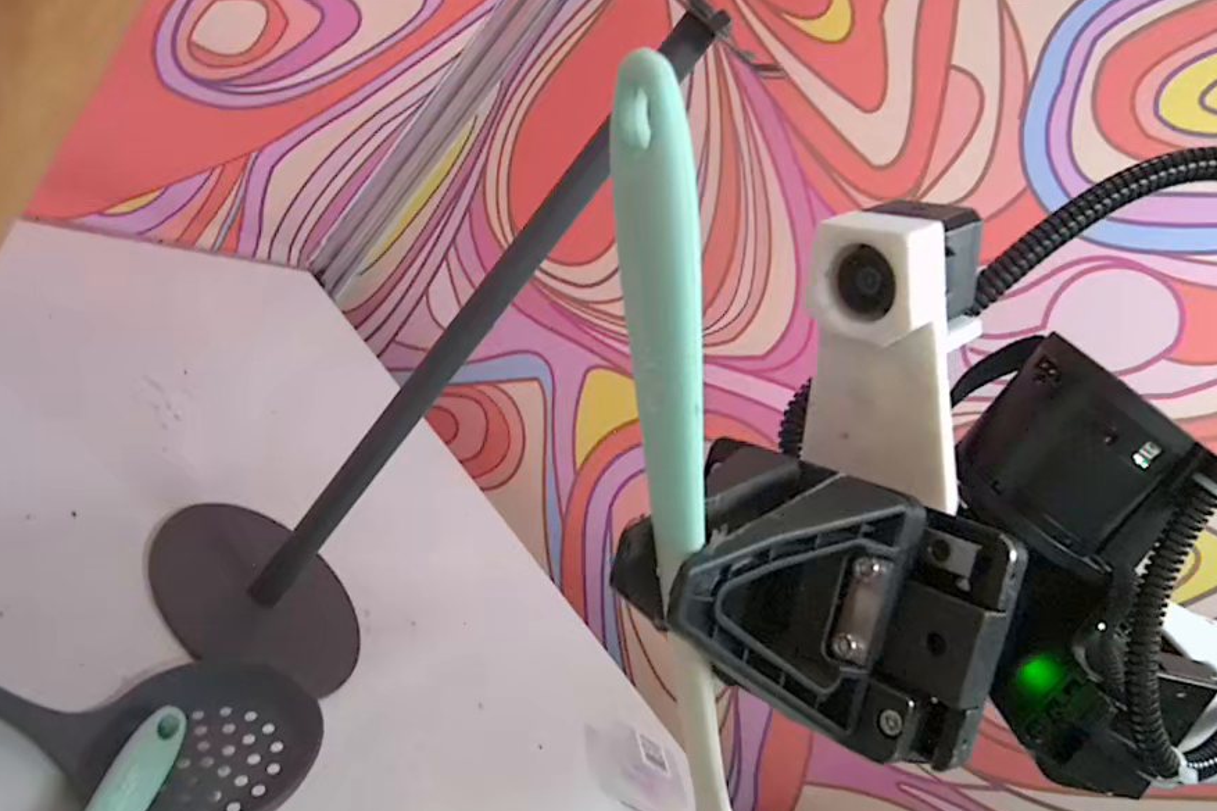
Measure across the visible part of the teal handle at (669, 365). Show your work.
Real size ≈ 11.2 cm
Endpoints: (643, 50), (686, 558)
Size in the image = sqrt((686 - 643)^2 + (558 - 50)^2) = 510 px
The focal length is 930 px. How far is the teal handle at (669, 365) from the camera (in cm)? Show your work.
Depth = focal length * real size / size in the image = 930 * 11.2 / 510 = 20.4 cm
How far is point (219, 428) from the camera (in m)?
0.67
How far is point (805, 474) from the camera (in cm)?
28.6
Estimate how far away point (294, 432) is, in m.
0.74
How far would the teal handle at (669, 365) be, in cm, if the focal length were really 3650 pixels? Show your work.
Depth = focal length * real size / size in the image = 3650 * 11.2 / 510 = 80.2 cm
